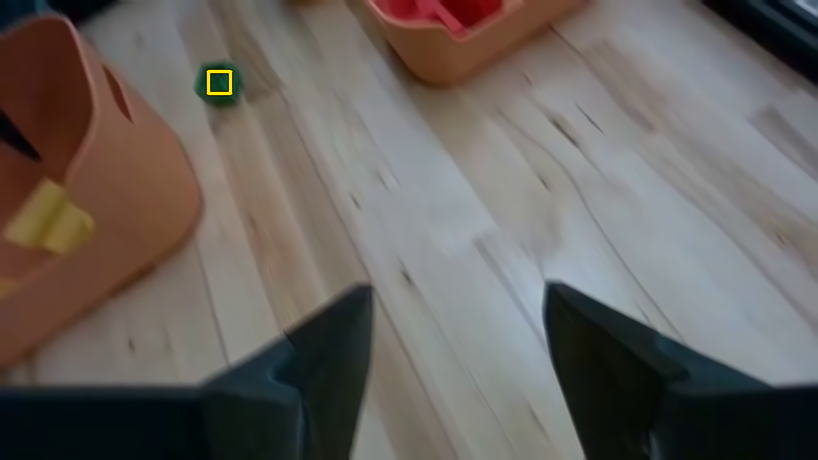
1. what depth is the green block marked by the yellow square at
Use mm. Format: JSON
{"value_mm": 391}
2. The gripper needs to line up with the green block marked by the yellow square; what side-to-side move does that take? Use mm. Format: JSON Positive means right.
{"right_mm": -198}
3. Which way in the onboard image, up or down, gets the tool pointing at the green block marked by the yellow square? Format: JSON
{"value": "up"}
